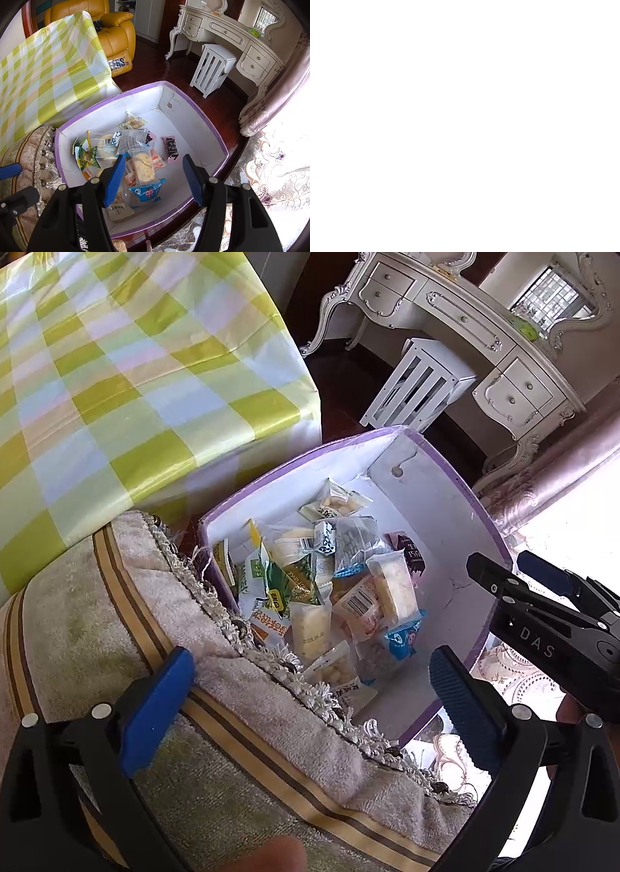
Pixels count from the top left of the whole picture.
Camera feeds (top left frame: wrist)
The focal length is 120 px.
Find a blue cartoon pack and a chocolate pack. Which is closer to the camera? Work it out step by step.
Blue cartoon pack: at (146, 192), depth ~ 21.4 cm
Chocolate pack: at (171, 149), depth ~ 29.8 cm
Comparison: 21.4 < 29.8
Closer: blue cartoon pack
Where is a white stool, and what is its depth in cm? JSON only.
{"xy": [212, 69], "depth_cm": 85.2}
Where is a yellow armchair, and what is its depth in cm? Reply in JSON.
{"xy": [116, 32], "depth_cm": 75.9}
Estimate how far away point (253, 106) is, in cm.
81.3
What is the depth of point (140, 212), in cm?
22.6
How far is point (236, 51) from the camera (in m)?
0.834
